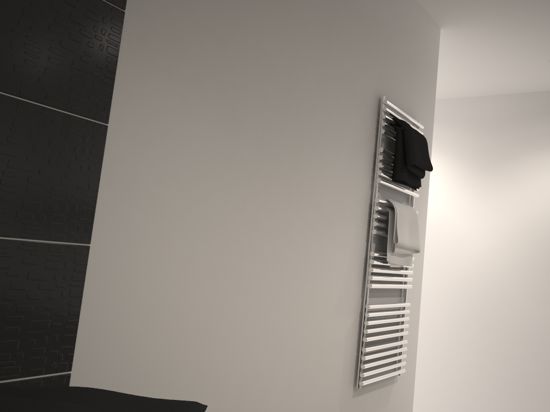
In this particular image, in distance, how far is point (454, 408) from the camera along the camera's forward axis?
13.1 ft

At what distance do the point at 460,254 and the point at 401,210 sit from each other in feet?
6.19

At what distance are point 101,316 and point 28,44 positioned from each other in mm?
620

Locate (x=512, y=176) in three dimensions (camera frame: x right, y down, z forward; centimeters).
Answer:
(177, -22, 396)

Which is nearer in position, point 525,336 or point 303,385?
point 303,385

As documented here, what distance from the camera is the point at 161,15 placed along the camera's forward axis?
136 centimetres

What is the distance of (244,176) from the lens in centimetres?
166

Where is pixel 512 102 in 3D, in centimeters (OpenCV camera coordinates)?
(181, -79, 402)

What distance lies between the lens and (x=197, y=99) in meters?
1.48

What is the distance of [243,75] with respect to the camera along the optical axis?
164 cm

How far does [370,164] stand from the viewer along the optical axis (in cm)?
237

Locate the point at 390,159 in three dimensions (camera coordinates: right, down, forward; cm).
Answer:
(55, -22, 255)

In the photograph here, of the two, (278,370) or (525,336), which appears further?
(525,336)

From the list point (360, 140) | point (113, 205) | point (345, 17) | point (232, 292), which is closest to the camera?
point (113, 205)

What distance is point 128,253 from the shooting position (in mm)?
1313

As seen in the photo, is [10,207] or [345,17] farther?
[345,17]

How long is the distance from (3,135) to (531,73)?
11.5 ft

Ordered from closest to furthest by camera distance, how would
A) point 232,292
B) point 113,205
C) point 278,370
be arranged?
1. point 113,205
2. point 232,292
3. point 278,370

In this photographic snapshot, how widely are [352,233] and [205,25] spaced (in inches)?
44.0

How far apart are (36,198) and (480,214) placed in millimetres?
3595

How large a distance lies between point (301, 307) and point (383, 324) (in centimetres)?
74

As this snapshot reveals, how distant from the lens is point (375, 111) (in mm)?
2392

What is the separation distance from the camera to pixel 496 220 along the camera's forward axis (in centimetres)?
398
